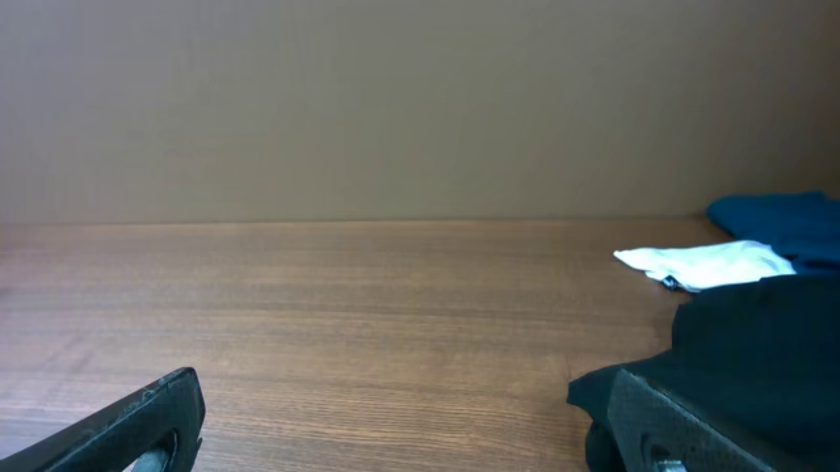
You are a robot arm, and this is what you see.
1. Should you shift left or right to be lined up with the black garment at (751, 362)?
right
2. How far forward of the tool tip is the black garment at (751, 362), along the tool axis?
15.8 centimetres
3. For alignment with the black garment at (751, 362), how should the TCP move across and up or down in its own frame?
23.0 centimetres to the right, 13.0 centimetres down
